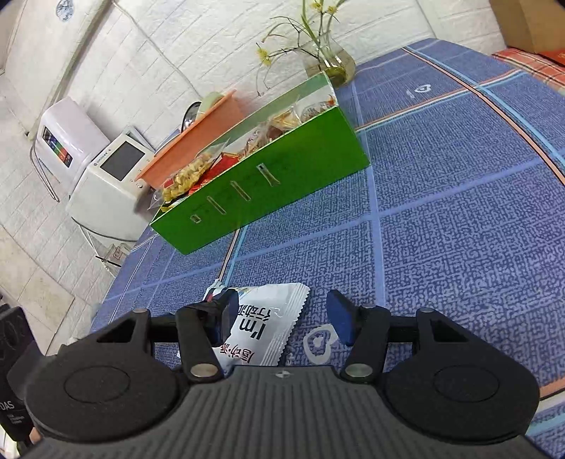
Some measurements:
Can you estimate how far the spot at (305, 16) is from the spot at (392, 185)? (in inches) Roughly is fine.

21

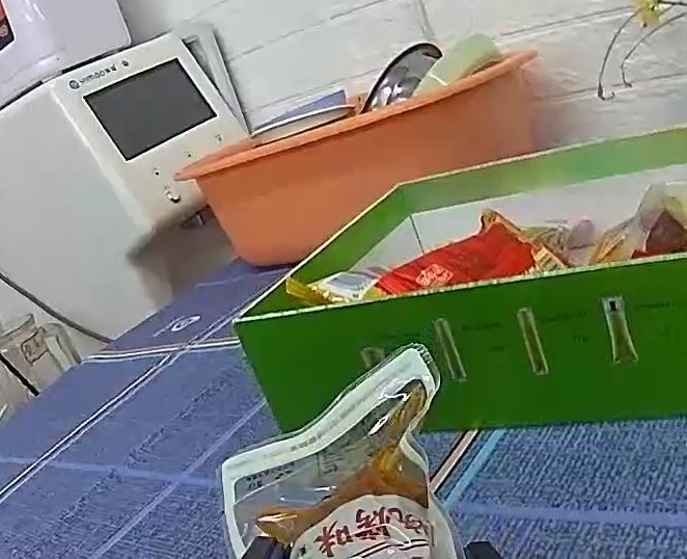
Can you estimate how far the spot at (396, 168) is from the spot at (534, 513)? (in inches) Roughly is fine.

15

